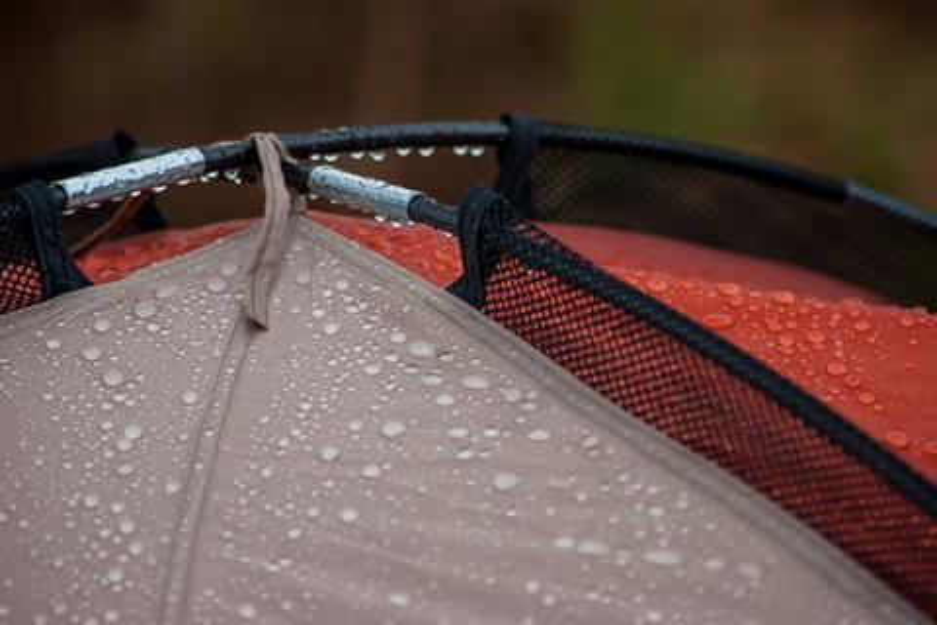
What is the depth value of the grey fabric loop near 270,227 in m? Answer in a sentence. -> I'd estimate 0.943 m.
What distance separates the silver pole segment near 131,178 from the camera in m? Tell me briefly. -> Looks like 0.979 m.
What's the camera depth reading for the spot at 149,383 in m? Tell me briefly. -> 0.902 m, roughly.
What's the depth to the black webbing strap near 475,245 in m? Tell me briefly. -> Roughly 0.908 m.
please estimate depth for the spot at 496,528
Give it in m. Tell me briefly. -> Looks like 0.844 m.
